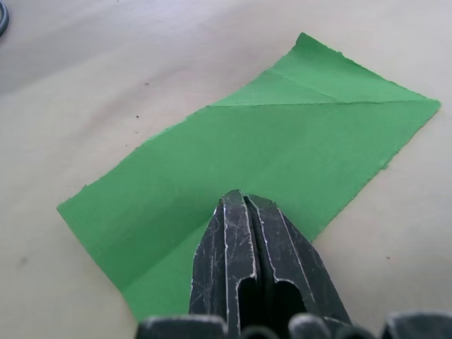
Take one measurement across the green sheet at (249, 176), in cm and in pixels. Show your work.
Actual size: about 15.2 cm
Edges: (106, 275), (387, 81)
Size in pixels = sqrt((387 - 106)^2 + (275 - 81)^2) = 341 px
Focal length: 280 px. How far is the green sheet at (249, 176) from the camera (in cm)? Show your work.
Depth = focal length * actual size / size in pixels = 280 * 15.2 / 341 = 12.5 cm
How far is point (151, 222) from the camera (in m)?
0.105
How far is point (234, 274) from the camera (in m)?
0.059
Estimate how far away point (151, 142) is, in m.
0.127
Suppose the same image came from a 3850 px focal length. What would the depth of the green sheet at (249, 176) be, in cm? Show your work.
Depth = focal length * actual size / size in pixels = 3850 * 15.2 / 341 = 171.6 cm
